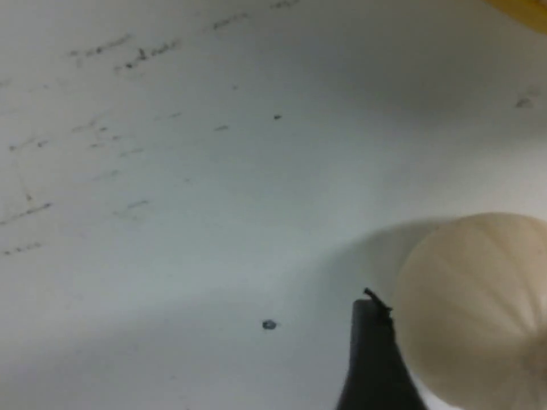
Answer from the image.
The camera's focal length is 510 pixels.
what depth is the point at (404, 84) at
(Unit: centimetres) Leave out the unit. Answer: 13.8
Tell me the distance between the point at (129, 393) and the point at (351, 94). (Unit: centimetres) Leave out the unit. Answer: 11.3
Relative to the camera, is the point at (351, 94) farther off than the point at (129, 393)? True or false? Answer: false
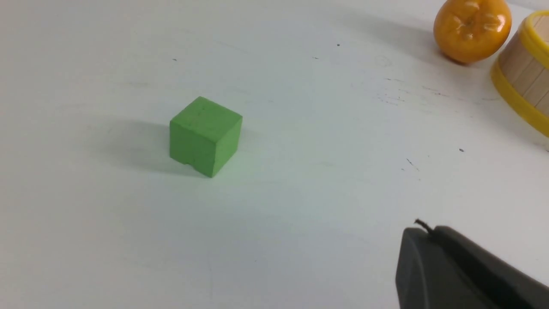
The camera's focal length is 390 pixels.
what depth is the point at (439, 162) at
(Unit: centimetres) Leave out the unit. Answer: 32.8
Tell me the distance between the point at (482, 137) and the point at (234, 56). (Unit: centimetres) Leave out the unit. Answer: 24.8
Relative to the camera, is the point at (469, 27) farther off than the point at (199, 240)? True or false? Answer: true
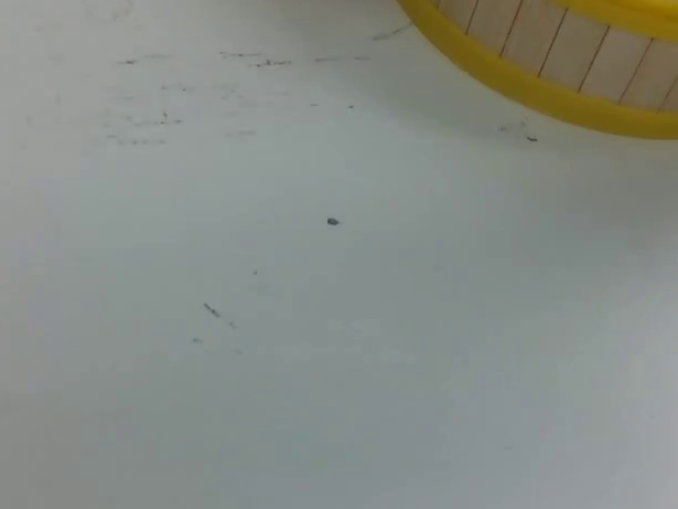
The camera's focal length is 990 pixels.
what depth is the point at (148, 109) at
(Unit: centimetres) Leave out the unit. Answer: 39.5
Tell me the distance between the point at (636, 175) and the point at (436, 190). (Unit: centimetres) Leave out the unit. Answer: 9.2
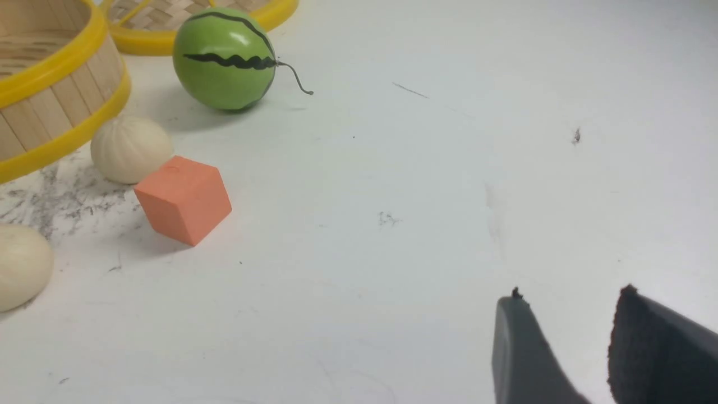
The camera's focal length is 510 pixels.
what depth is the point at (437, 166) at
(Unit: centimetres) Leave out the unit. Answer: 34.4
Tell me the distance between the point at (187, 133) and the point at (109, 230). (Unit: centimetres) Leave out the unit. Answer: 10.5
